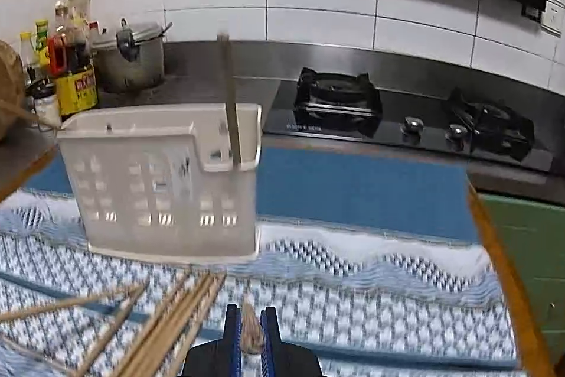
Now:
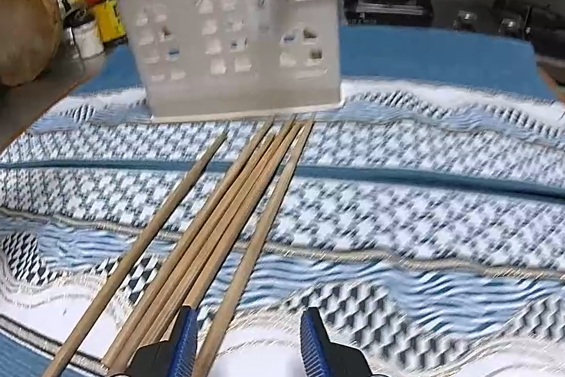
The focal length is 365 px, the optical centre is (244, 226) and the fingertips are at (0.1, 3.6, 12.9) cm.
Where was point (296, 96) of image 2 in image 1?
[213, 248]
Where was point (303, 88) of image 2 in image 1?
[219, 241]
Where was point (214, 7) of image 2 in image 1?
[142, 169]
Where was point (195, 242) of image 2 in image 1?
out of view
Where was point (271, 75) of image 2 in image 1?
[191, 231]
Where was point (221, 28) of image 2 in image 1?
[147, 187]
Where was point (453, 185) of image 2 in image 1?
[335, 357]
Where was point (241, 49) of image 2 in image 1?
[164, 207]
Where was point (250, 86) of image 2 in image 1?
[172, 237]
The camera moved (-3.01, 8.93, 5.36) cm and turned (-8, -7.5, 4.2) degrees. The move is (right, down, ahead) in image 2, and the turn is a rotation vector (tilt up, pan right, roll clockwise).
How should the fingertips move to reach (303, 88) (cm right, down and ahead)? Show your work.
Same point in image 1: (219, 241)
Lens distortion: too large to triangulate
Depth by eye ≈ 30.6 cm
Right of the camera ≈ 5.2 cm
Down from the camera ≈ -12.2 cm
Offset = (right, down, depth) - fingertips = (5.2, -12.2, 30.6) - (0.1, 3.6, 12.9) = (5.1, -15.8, 17.7) cm
Between the fingers? no
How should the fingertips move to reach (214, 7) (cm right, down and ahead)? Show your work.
Same point in image 1: (142, 169)
Lens distortion: too large to triangulate
Depth by eye ≈ 25.8 cm
Right of the camera ≈ -2.5 cm
Down from the camera ≈ -17.8 cm
Offset = (right, down, depth) - fingertips = (-2.5, -17.8, 25.8) - (0.1, 3.6, 12.9) = (-2.6, -21.4, 12.9) cm
Between the fingers? no
